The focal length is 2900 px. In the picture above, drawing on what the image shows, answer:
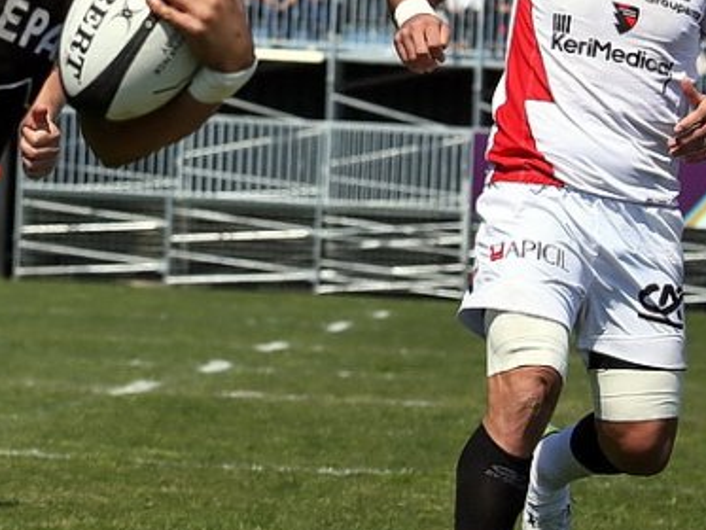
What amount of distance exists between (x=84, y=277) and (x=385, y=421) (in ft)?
65.4

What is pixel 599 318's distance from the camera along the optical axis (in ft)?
25.2

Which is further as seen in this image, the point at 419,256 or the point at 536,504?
the point at 419,256

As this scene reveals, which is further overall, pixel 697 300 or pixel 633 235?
pixel 697 300

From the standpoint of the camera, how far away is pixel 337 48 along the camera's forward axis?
116ft

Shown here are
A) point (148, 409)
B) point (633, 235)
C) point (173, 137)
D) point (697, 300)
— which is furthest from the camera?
point (697, 300)

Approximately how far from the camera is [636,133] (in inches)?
303

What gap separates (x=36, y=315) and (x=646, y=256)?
18160 millimetres

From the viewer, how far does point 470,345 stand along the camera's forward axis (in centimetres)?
2338

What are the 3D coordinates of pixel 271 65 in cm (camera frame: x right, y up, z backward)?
(-103, 253, -3659)

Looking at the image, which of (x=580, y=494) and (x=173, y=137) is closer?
(x=173, y=137)

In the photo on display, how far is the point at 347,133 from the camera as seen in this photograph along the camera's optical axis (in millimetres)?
34501

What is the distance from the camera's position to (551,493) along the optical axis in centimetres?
810

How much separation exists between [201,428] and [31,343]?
268 inches

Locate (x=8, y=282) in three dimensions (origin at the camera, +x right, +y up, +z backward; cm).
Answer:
(-402, -21, -3366)

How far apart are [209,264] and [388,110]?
3.39m

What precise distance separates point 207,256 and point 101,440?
21380 mm

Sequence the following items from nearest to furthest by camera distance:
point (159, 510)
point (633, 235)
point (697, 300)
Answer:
1. point (633, 235)
2. point (159, 510)
3. point (697, 300)

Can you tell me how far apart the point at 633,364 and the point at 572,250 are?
0.35m

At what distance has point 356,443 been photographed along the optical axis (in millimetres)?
14041

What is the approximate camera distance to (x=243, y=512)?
35.3ft

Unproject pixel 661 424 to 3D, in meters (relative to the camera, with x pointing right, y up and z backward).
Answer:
(0.81, -0.42, -7.67)

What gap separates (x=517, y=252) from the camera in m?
7.58
